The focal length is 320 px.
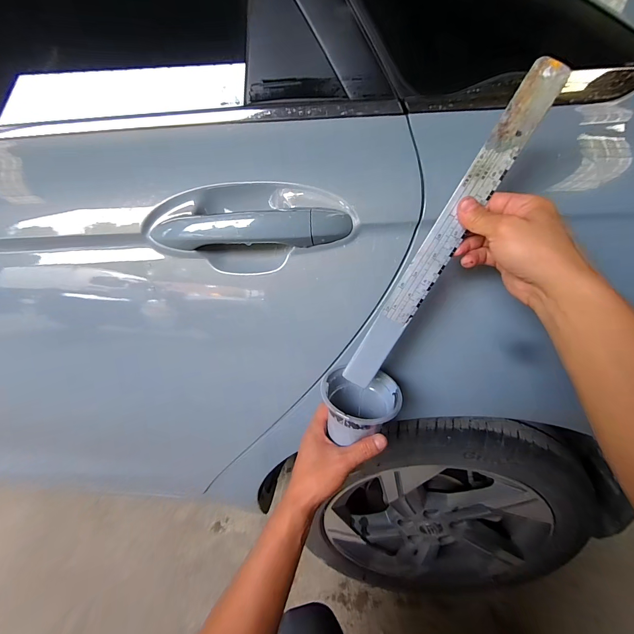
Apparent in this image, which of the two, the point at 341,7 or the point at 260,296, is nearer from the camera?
the point at 341,7

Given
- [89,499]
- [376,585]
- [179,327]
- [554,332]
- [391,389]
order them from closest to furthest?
[554,332] < [391,389] < [376,585] < [89,499] < [179,327]

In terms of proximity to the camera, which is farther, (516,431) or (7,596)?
(7,596)

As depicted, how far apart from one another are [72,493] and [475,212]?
4.476ft

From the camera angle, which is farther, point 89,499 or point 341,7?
point 89,499

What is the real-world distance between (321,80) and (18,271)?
0.953 meters

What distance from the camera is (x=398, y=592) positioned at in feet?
2.667

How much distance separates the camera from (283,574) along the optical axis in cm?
32.0

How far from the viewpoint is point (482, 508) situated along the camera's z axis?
2.021ft

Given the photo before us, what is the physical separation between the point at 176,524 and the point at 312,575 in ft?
1.471

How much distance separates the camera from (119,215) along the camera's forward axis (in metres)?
0.399

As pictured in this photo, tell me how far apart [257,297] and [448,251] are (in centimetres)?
121.8

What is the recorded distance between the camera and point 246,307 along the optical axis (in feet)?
4.733

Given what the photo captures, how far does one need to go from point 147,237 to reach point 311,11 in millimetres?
344

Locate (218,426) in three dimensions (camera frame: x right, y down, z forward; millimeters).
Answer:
(-439, 491, 1413)

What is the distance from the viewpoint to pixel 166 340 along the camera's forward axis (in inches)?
52.49

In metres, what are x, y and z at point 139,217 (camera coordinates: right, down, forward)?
(-0.225, -0.126, 0.401)

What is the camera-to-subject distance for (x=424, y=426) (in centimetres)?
54.0

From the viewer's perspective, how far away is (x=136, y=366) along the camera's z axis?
1268mm

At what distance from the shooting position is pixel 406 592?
2.651ft

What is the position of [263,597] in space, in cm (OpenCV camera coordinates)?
(-5.2, 27.3, 30.8)

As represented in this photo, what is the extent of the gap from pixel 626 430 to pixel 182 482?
1.451m

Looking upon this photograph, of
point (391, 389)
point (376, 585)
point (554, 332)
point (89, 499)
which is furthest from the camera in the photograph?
point (89, 499)
